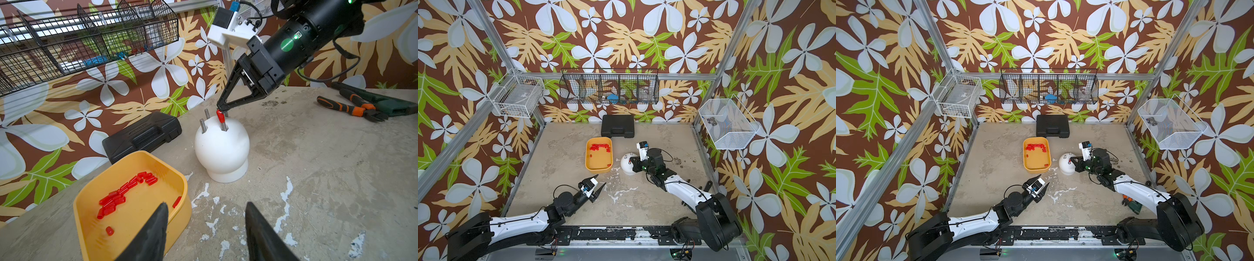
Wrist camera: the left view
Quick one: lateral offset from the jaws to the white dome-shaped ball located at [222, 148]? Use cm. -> 2.7 centimeters right or so.
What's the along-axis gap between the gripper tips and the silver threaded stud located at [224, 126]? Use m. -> Still 0.184 meters.
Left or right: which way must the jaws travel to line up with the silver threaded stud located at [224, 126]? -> It's right for the silver threaded stud located at [224, 126].
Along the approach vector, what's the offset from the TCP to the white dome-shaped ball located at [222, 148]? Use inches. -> Something like 6.4 inches.
